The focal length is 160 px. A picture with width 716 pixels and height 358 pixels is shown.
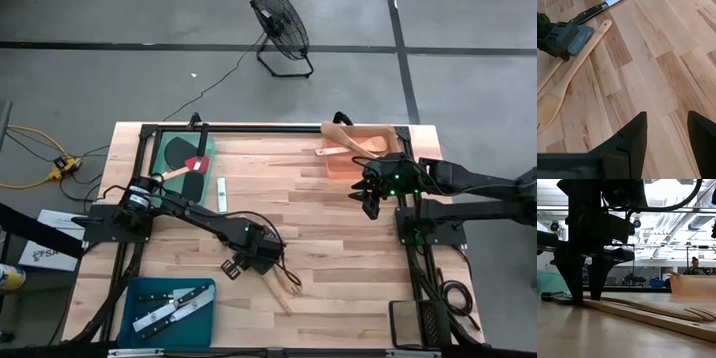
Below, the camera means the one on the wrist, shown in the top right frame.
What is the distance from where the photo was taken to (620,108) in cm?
31.3

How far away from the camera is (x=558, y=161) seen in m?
0.04

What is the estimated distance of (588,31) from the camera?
0.42 m

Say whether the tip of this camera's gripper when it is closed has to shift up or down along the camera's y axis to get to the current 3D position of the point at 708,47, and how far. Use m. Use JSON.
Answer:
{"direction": "up", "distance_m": 0.103}

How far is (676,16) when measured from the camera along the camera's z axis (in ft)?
1.17

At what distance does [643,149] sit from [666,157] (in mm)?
186

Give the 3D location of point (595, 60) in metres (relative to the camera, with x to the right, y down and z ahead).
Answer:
(-0.070, -0.066, 0.384)

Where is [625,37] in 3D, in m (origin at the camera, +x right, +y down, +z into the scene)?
(-0.001, -0.120, 0.381)

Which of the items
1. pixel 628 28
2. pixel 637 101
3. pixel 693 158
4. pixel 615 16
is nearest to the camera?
pixel 693 158

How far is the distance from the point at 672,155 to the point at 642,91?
127 mm

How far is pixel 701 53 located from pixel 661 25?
0.393 ft

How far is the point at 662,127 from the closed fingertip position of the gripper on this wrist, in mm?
174

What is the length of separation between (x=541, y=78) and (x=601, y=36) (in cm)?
17.0

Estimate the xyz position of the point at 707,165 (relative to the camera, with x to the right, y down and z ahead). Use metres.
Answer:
(0.038, 0.036, 0.071)

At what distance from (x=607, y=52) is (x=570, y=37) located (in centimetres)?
8.0

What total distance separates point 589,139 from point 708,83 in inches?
9.46

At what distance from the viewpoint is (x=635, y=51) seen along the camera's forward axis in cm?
35.6

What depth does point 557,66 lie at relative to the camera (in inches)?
16.33

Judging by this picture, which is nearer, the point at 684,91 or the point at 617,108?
the point at 684,91

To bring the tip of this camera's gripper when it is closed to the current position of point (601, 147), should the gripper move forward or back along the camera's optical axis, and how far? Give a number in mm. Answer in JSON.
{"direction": "back", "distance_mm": 41}

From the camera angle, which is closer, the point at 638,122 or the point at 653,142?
the point at 638,122

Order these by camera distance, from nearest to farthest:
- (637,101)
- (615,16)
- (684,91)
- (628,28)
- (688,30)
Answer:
(684,91) < (637,101) < (688,30) < (628,28) < (615,16)

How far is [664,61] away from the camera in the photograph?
32.0 centimetres

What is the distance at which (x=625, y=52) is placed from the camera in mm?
364

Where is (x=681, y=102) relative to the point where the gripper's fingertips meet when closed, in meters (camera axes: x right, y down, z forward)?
(0.068, 0.005, 0.170)

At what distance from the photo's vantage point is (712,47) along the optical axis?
0.967 ft

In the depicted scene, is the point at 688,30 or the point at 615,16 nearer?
the point at 688,30
